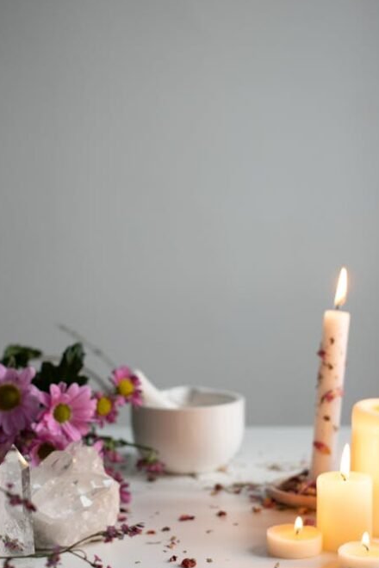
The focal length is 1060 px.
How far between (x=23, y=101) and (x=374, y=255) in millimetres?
1108

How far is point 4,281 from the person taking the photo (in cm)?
306

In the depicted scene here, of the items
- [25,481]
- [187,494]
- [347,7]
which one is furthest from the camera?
[347,7]

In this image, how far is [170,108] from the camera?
3.06 metres

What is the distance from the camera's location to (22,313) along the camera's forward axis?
3.06 m

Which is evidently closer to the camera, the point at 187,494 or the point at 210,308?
the point at 187,494

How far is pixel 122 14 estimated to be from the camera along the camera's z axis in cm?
303

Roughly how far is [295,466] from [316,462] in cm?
24

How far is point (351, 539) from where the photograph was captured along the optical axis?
3.59 feet

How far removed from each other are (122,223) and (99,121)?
0.30 m

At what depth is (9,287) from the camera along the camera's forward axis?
3.07 metres

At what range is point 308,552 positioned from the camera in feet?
3.56

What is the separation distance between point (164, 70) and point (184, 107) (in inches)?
4.7

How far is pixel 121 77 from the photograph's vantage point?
305 centimetres

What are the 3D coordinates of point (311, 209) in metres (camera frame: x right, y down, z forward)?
(0.35, -0.22, 3.09)

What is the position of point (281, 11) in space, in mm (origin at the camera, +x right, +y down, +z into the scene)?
(262, -779, 3052)

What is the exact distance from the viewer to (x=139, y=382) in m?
1.37

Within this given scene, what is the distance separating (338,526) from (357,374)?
79.8 inches

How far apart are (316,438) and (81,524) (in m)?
0.33

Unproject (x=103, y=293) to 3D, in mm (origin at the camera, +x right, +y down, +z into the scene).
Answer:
(-250, 29, 3081)

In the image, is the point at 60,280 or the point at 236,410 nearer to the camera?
the point at 236,410

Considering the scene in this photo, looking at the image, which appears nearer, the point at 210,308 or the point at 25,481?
the point at 25,481

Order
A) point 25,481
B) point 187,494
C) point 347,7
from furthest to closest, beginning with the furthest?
1. point 347,7
2. point 187,494
3. point 25,481
